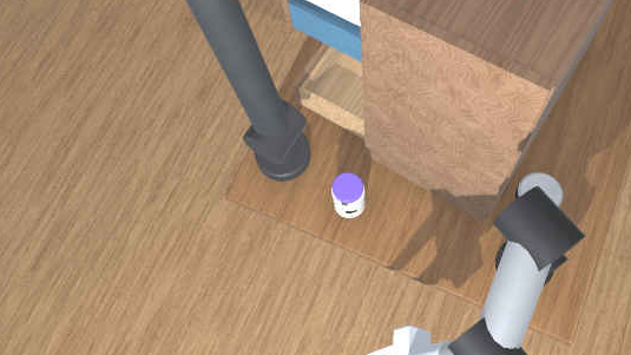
The vector from the spot at (240, 146) to the jar seen at (348, 195) has a length of 1.17 m.
The spot at (400, 135) lies at roughly 1.21 m from the camera.
Of the spot at (317, 248) and the jar seen at (348, 195), nearest the camera position is the jar seen at (348, 195).
